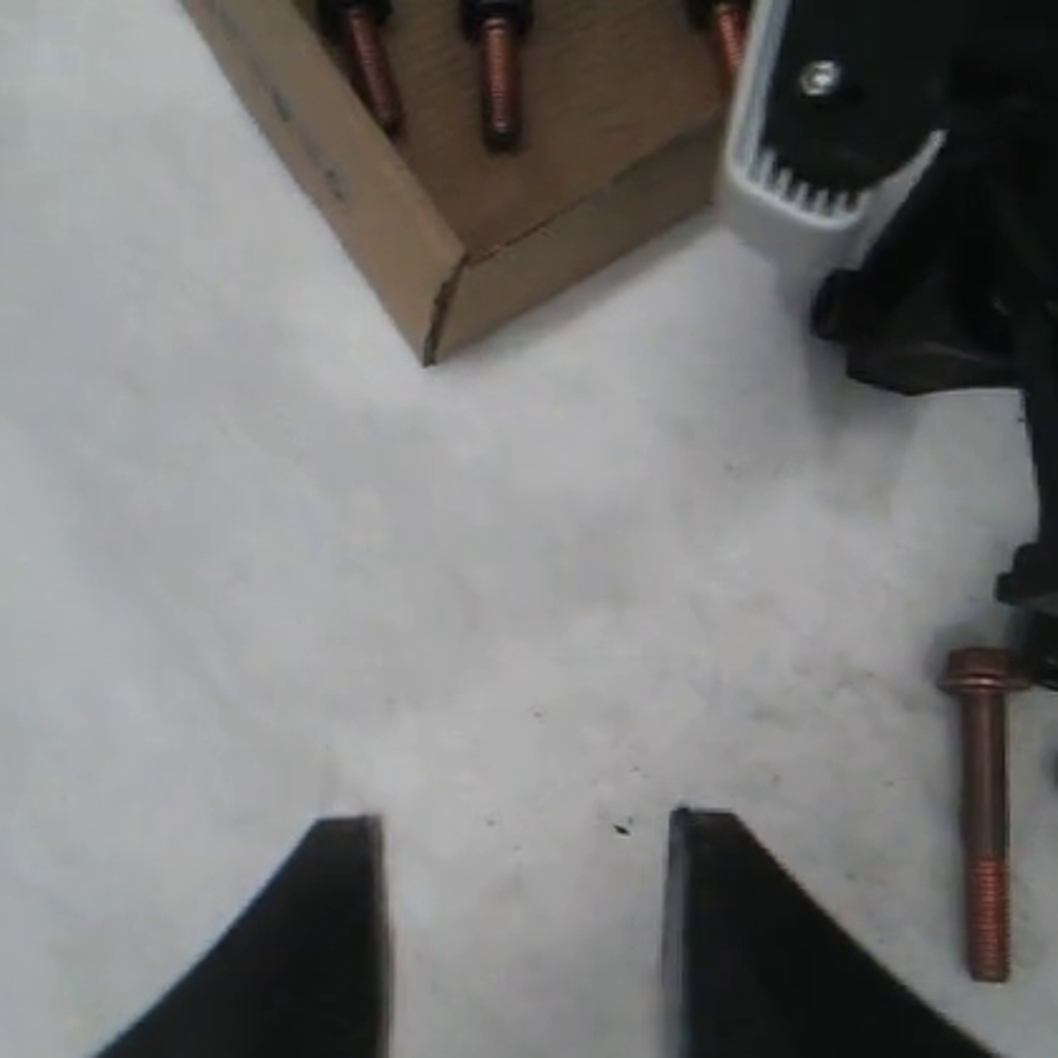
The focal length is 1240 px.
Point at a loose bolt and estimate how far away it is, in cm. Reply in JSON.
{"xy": [980, 809], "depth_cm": 28.7}
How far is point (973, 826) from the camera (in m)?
0.287
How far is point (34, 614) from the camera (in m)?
0.270
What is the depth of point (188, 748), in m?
0.268
